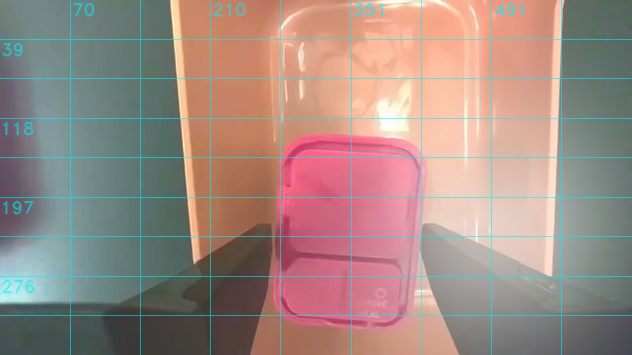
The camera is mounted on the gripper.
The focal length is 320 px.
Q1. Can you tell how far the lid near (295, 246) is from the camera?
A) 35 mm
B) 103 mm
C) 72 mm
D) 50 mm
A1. B) 103 mm

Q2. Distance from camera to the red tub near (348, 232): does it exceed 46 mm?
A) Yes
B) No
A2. A) Yes

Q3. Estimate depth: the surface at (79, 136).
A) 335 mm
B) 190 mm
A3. B) 190 mm

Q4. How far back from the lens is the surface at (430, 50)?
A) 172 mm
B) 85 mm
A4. A) 172 mm

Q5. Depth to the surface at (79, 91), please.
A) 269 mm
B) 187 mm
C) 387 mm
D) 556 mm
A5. B) 187 mm

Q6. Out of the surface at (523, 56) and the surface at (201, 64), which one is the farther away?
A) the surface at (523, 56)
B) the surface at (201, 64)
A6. A) the surface at (523, 56)

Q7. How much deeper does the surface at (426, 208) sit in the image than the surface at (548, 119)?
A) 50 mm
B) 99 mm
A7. A) 50 mm

